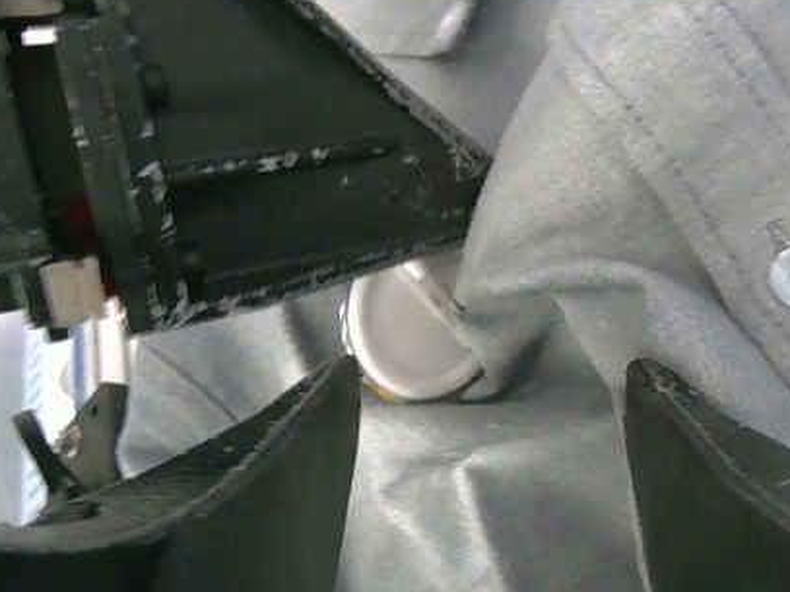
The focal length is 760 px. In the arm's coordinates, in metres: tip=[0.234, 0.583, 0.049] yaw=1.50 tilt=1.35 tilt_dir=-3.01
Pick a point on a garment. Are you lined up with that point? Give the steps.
Garment: at (761, 35)
Where the gripper would land if lowered straight down: (552, 392)
Error right in the picture ≈ 0.060 m
Error up in the picture ≈ 0.053 m
Picture right, in the arm's axes = (cos(yaw), sin(yaw)) = (cos(1.50), sin(1.50)) = (0.071, 0.997)
Picture up, in the arm's axes = (-sin(yaw), cos(yaw)) = (-0.997, 0.071)
Move = error right * picture right + error up * picture up = 0.060 * (0.071, 0.997) + 0.053 * (-0.997, 0.071) = (-0.049, 0.064) m
Goal = tip + move = (0.234, 0.583) + (-0.049, 0.064) = (0.185, 0.647) m
Length of the move = sqrt((-0.049)^2 + 0.064^2) = 0.081 m
Lined up (within 0.02 m)? 0.081 >= 0.02, so no
